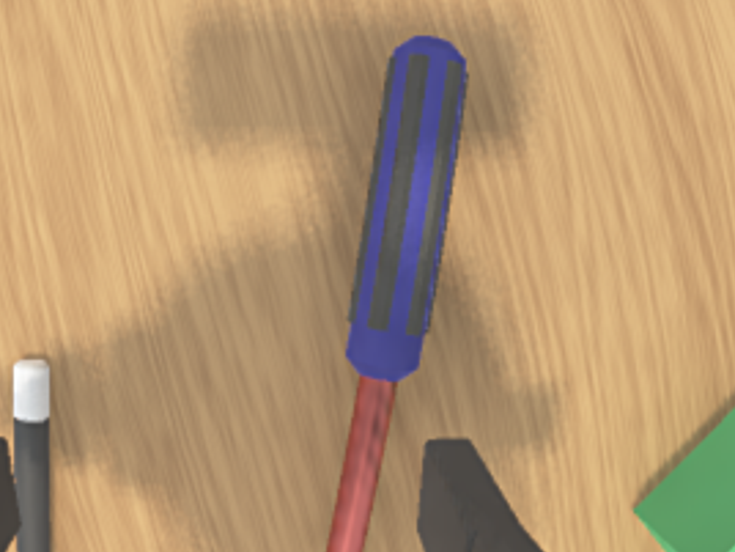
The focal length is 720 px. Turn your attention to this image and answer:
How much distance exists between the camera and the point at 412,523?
0.155 m

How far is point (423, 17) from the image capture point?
149 millimetres

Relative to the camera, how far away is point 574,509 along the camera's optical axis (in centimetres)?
15.7

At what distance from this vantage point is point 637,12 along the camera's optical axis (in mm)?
152

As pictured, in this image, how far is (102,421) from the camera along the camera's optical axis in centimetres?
14.9

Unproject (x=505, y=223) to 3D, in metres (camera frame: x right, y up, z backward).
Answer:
(0.030, 0.011, -0.152)

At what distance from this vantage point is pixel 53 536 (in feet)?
0.492

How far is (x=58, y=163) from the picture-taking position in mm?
146

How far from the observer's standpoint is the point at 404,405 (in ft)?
0.502

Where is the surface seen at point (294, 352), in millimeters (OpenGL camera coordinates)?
(-15, -16, -151)
